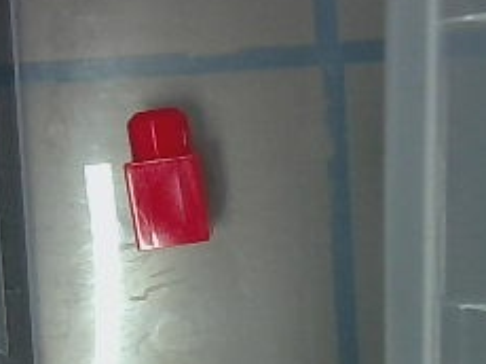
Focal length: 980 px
Length of the red block @ (165, 185) (longest side)? In cm, please. A rough figure will do. Format: JSON

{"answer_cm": 6}

Edge to edge, how wide is the red block @ (165, 185)? In cm, please. A rough figure will do. Format: JSON

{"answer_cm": 3}

